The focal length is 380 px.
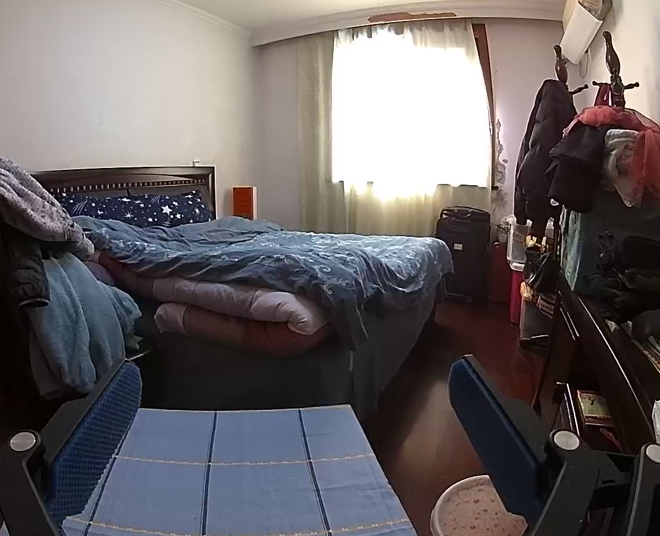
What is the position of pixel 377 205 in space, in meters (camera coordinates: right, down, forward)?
(0.438, -0.568, 3.434)

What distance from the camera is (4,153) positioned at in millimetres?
1566

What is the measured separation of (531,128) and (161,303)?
1825 mm

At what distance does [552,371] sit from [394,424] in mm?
680

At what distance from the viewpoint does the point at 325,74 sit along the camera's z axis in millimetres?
3398

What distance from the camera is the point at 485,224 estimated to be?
2.869m

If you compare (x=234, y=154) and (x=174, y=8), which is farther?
(x=234, y=154)

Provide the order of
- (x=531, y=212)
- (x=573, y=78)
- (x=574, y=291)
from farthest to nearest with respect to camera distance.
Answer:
(x=573, y=78)
(x=531, y=212)
(x=574, y=291)

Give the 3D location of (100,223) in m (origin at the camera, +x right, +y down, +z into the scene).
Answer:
(-1.052, -0.200, 1.495)

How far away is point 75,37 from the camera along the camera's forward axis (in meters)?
1.829

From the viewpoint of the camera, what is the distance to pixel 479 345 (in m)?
2.180

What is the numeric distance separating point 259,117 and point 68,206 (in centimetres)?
242.6

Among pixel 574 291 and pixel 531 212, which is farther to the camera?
pixel 531 212

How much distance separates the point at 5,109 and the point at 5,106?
0.082 feet

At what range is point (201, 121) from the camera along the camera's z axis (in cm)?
311.5

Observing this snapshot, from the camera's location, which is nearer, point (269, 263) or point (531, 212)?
point (269, 263)

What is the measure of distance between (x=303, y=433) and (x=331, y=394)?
29.4cm

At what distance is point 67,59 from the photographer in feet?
5.991

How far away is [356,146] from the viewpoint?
11.182ft

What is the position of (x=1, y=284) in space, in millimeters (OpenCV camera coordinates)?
(-791, 52, 658)

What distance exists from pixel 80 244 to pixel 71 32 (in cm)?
206.5

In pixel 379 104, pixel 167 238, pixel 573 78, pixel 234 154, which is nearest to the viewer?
pixel 167 238

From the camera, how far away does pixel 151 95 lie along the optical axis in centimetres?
256.2
